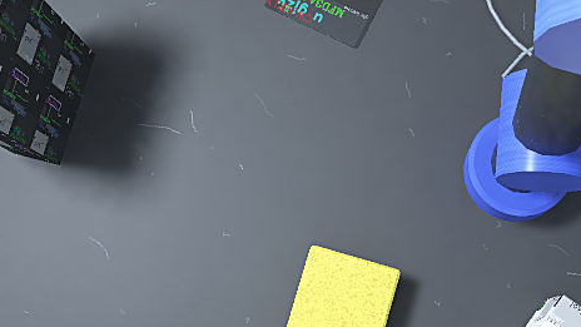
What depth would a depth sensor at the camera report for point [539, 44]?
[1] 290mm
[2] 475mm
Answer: 1
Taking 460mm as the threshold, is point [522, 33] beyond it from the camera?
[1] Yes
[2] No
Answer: 1
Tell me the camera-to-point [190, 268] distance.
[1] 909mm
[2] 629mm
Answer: 2
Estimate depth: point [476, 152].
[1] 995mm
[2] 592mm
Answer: 2
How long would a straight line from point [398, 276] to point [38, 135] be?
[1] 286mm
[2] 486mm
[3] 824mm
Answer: 1
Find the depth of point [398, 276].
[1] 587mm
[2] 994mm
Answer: 1
